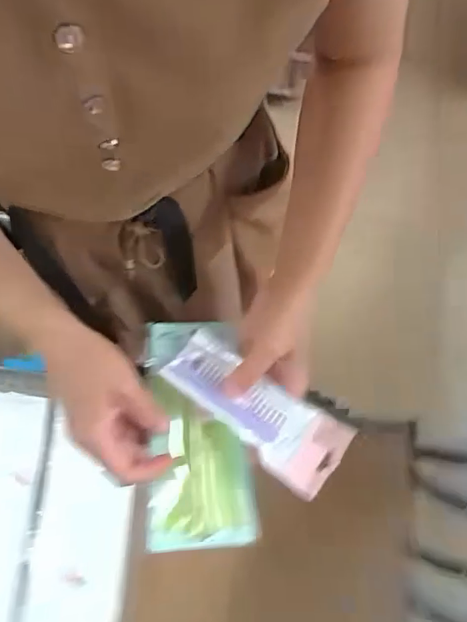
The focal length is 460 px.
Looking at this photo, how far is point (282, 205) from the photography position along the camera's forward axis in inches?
20.71

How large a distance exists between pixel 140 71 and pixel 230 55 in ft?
0.148

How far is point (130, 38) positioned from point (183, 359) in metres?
0.230

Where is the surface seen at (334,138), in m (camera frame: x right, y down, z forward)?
(0.081, -0.138, 0.364)

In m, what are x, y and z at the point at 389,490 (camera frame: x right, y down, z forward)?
(0.182, 0.210, 0.533)

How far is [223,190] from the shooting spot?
1.417 feet

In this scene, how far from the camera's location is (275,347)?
340 millimetres

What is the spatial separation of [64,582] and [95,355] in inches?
13.11

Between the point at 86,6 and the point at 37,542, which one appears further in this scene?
the point at 37,542

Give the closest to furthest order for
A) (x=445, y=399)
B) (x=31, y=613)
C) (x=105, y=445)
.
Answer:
(x=105, y=445) < (x=31, y=613) < (x=445, y=399)

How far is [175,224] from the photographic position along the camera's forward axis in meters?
0.426

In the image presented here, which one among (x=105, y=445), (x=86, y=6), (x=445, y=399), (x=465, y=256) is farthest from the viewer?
(x=465, y=256)

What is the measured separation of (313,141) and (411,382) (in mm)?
974

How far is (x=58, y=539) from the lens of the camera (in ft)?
1.707

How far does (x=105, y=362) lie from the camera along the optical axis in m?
0.340

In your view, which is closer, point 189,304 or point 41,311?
point 41,311

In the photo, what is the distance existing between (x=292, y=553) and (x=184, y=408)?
30.4 centimetres

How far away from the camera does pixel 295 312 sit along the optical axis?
34.7 cm

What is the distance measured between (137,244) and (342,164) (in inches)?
7.75

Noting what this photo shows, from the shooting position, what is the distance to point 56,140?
261 mm

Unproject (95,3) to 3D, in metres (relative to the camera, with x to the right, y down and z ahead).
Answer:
(-0.059, -0.131, 0.195)

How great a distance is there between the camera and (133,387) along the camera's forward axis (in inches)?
13.28

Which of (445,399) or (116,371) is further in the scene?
(445,399)
